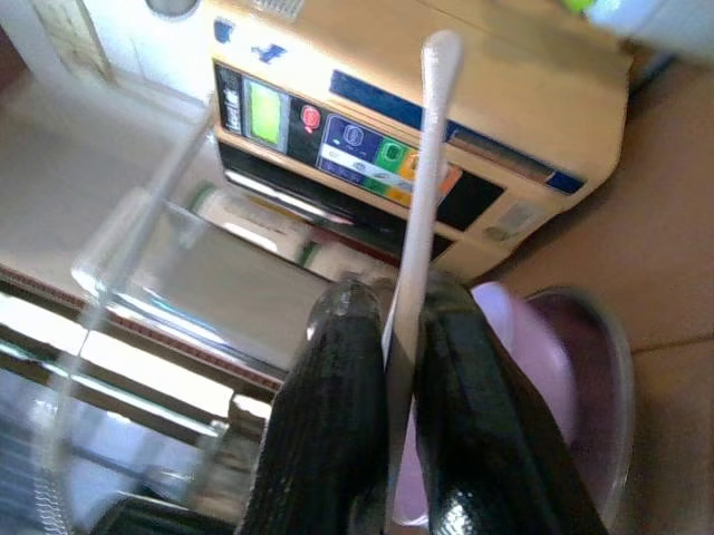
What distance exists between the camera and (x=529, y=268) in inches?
14.72

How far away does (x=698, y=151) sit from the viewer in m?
0.236

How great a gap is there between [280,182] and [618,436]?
34.0cm

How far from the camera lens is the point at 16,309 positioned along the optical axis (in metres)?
0.942

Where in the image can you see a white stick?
(422,167)

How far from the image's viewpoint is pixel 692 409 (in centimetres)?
17.9

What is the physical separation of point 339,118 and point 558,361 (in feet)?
0.665

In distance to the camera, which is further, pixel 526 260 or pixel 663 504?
pixel 526 260

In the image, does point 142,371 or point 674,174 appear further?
point 142,371

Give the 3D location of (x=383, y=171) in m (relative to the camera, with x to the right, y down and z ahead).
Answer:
(0.019, -0.068, 0.335)

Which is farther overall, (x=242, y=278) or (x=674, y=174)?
(x=242, y=278)

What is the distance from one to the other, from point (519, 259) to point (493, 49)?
186mm

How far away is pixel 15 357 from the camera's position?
932mm

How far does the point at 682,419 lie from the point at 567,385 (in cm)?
4.6

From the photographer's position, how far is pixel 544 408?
0.063 m

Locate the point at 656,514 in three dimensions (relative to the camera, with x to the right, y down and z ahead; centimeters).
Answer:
(11.7, 9.9, 17.5)

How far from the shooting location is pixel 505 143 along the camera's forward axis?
0.273 meters

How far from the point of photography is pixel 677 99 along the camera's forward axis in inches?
10.70
